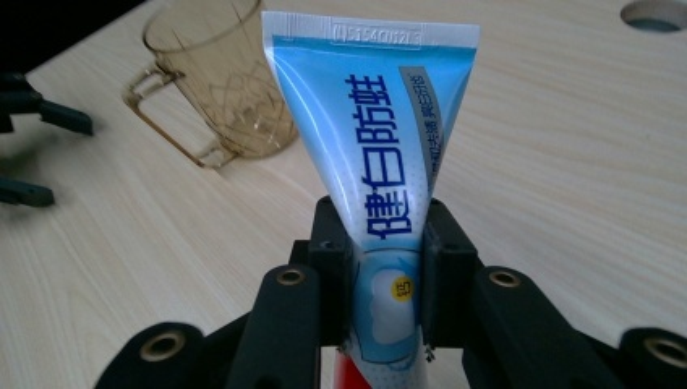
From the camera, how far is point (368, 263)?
0.083 meters

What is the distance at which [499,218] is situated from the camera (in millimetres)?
207

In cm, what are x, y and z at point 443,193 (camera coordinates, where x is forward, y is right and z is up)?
(22.4, 6.4, 0.1)

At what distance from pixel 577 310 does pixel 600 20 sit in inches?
9.49

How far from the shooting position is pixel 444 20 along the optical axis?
1.050 ft

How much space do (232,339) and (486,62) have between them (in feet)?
0.941

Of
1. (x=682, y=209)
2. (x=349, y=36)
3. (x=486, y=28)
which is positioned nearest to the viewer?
(x=349, y=36)

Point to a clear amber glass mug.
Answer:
(221, 83)

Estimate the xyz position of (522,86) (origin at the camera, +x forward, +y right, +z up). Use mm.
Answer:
(258, 133, 80)

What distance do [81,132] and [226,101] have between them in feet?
0.664

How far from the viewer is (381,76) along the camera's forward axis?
9.0 centimetres

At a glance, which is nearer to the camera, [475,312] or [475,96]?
[475,312]

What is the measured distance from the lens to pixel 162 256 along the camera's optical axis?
0.797 ft

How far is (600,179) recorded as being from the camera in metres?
0.207

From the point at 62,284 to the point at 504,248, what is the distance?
0.972 feet

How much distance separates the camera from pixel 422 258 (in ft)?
0.278

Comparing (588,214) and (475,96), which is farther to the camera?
(475,96)

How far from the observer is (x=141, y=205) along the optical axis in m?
0.274
